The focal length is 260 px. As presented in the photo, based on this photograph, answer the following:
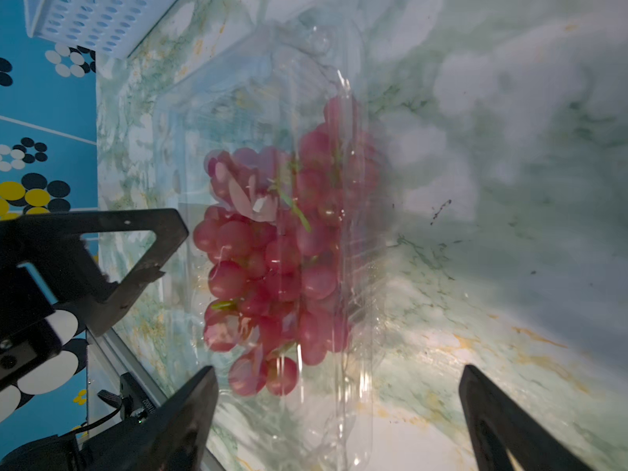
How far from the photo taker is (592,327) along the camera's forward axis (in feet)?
0.321

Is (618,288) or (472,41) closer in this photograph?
(618,288)

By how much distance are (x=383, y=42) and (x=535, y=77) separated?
78mm

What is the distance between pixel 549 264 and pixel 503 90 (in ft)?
0.242

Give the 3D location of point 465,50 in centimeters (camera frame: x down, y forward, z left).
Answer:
(-8.2, 11.9, -7.2)

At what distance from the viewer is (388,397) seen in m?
0.153

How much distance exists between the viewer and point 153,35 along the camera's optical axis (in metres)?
0.307

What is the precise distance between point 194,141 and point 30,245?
0.157 metres

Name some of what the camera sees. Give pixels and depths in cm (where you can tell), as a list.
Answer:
- pale blue perforated basket (94, 23): 28.9 cm
- clear clamshell container (351, 408)

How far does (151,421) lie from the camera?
0.254 ft

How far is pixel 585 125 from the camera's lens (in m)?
0.095

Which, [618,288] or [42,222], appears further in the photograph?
[42,222]

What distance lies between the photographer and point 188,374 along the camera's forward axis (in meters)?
0.309

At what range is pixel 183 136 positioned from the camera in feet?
0.917

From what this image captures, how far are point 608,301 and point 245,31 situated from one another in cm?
27.2

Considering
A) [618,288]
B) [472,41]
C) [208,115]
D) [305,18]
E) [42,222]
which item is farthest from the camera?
[208,115]

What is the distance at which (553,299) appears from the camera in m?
0.105

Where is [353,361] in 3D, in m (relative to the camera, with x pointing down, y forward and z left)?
(0.073, 0.163, -0.025)
